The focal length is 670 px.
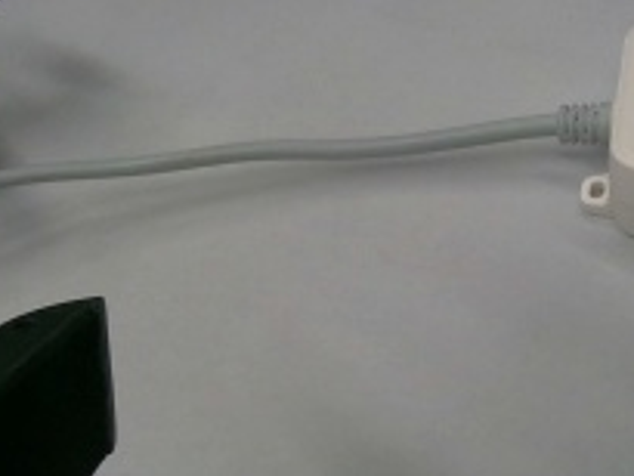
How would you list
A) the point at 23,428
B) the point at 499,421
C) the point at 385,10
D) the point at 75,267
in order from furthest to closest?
the point at 385,10, the point at 75,267, the point at 499,421, the point at 23,428

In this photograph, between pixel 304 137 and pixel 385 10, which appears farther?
pixel 385 10

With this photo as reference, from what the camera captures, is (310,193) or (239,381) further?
(310,193)

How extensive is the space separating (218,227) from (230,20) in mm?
165

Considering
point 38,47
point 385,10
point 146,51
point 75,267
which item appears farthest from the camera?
point 38,47

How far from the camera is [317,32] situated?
33.1cm

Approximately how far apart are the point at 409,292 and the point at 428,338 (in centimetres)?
1.8

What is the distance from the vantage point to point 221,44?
35.9 cm

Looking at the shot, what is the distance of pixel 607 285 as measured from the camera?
6.97 inches

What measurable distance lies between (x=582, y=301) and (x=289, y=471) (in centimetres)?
9.1

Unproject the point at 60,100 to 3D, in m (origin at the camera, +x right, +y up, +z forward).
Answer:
(-0.139, 0.075, 0.381)

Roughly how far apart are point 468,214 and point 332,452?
0.087 meters

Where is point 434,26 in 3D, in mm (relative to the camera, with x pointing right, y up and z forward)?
(52, 93, 298)

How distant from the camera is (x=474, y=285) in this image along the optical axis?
194 millimetres

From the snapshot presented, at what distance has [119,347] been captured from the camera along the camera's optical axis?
0.231 meters

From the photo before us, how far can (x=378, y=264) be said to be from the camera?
8.39 inches

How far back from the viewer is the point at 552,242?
194 millimetres

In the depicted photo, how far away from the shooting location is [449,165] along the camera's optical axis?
0.762 ft

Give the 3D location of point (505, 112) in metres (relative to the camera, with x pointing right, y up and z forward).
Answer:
(0.068, 0.045, 0.241)

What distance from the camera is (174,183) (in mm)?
285

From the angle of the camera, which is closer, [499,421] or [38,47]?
[499,421]

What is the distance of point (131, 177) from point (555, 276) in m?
0.191

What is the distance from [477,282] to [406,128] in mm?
83
